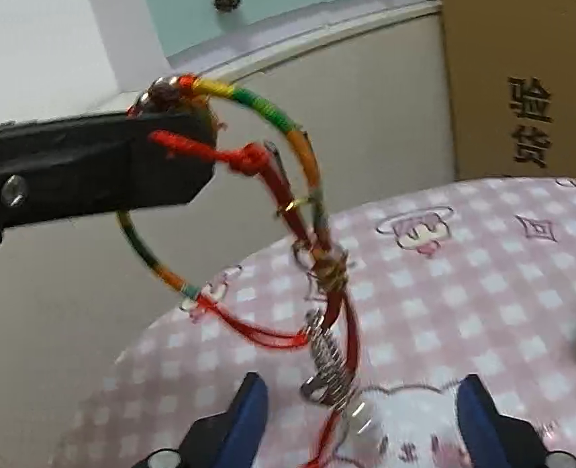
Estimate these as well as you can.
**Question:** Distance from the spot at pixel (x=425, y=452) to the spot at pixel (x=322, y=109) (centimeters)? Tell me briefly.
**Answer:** 69.0 centimetres

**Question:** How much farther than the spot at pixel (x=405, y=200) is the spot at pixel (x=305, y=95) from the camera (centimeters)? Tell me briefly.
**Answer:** That's about 42.9 centimetres.

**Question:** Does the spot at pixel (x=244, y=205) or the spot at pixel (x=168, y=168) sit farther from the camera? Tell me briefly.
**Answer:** The spot at pixel (x=244, y=205) is further.

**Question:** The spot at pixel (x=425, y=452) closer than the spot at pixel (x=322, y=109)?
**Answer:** Yes

